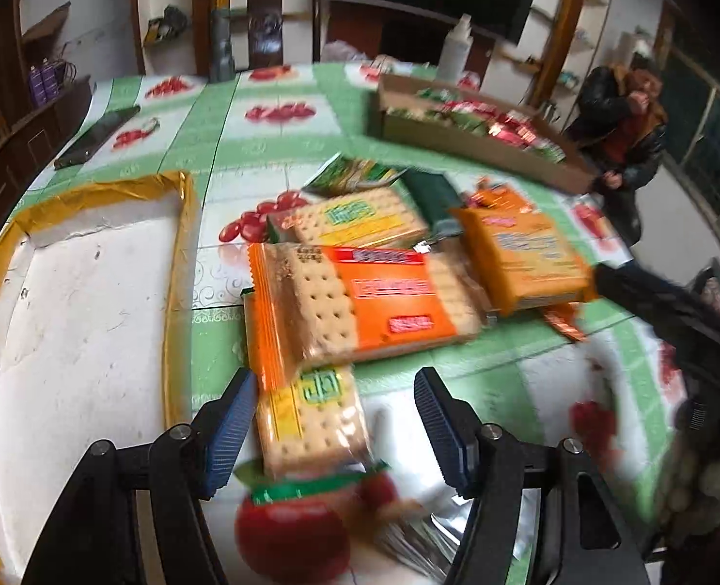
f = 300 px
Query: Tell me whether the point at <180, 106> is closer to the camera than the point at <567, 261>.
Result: No
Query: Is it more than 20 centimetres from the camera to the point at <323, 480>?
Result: No
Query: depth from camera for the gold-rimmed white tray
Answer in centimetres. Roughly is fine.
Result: 14
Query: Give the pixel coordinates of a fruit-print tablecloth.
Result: <225, 137>
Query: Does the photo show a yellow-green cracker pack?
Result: Yes
